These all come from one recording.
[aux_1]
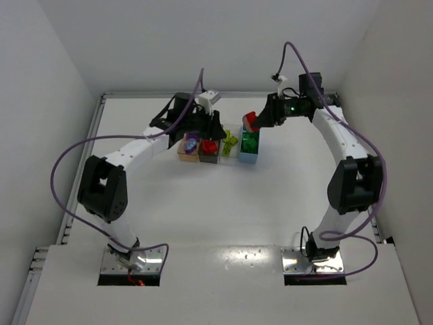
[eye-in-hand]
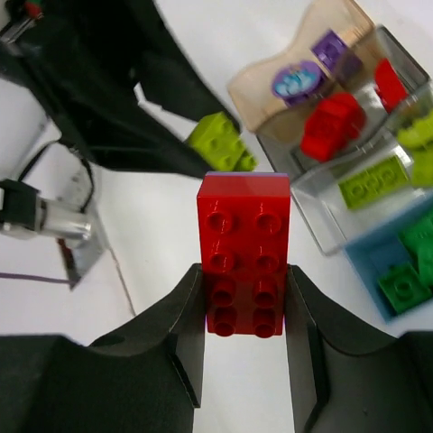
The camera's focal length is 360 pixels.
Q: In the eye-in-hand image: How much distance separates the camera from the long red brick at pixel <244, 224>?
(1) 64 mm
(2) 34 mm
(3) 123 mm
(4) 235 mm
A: 3
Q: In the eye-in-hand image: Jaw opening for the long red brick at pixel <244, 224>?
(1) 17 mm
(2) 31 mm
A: 2
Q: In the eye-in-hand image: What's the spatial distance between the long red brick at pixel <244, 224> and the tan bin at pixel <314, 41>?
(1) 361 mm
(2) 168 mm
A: 1
